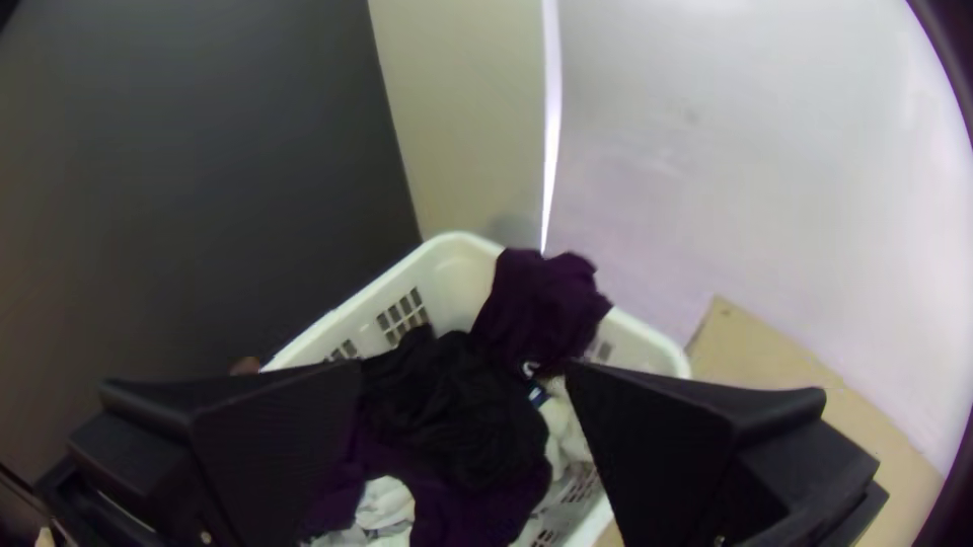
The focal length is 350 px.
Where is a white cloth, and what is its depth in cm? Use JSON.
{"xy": [385, 506], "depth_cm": 39.5}
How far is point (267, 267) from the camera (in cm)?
86.9
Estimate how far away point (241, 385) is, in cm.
5.8
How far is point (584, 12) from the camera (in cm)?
40.2
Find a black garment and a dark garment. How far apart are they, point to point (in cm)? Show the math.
Black garment: pixel (446, 406), depth ≈ 45.6 cm
Dark garment: pixel (537, 315), depth ≈ 43.3 cm
Difference across the image ≈ 17.3 cm
Depth difference = 45.6 - 43.3 = 2.3 cm
Distance = sqrt(difference across the image^2 + depth difference^2) = sqrt(17.3^2 + 2.3^2) = 17.5 cm
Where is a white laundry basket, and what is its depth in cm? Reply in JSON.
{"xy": [461, 243], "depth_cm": 53.1}
